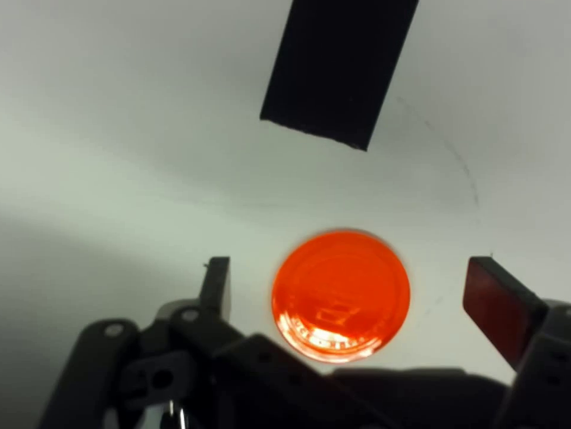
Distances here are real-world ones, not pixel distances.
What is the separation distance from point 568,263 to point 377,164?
111 millimetres

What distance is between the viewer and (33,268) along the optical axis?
0.192 metres

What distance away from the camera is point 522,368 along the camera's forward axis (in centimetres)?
9.1

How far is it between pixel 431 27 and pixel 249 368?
160 millimetres

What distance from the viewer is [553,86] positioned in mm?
198

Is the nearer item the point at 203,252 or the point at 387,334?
the point at 203,252

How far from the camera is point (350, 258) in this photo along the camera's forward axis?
0.680ft

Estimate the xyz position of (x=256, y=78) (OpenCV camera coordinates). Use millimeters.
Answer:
(-12, -57, 181)

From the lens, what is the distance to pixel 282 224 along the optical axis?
0.656 ft

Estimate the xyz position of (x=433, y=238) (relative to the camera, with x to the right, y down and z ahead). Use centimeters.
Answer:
(7.0, 1.1, 21.1)

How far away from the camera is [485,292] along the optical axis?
0.149 metres

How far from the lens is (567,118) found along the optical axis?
0.203 metres

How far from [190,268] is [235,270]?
0.069 ft

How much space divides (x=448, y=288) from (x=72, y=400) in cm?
18.1

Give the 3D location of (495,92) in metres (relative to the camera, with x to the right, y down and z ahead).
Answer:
(0.091, -0.053, 0.196)

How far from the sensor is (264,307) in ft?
0.687

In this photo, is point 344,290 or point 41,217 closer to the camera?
point 41,217

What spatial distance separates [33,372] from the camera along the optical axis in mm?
204

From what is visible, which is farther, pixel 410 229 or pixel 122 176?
pixel 410 229

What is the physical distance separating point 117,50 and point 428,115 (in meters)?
0.134

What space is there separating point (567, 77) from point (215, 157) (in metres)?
0.157
